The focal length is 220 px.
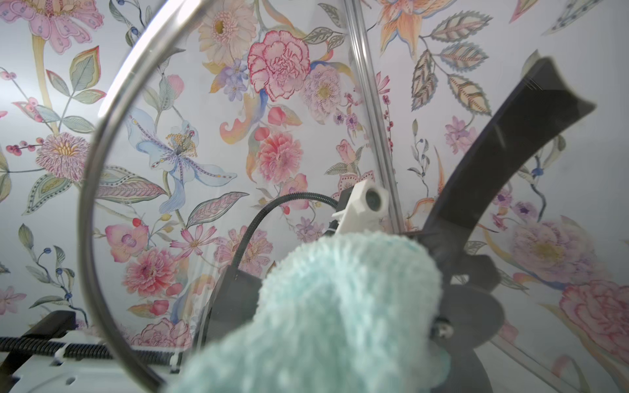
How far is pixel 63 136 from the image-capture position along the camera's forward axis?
17.41 inches

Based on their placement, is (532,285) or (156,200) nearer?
(532,285)

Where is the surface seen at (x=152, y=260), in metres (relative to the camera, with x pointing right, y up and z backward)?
(-0.372, -0.161, -0.526)

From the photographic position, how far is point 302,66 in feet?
1.871

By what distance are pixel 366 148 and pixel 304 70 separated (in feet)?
0.882

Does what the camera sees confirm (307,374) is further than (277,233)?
No

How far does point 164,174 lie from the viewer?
0.508m

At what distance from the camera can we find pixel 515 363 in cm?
42.9

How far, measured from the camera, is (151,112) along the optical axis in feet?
1.580

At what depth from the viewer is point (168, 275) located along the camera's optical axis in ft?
1.779

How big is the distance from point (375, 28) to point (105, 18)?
1.907 feet

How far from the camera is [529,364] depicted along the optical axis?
43.0 cm

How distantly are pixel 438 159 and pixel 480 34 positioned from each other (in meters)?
0.227

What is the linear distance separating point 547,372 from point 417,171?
43.4 cm

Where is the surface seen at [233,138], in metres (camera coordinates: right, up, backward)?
(-0.182, 0.116, -0.544)

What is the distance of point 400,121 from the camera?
571mm

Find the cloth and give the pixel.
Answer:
(340, 306)

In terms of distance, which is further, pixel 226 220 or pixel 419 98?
pixel 226 220
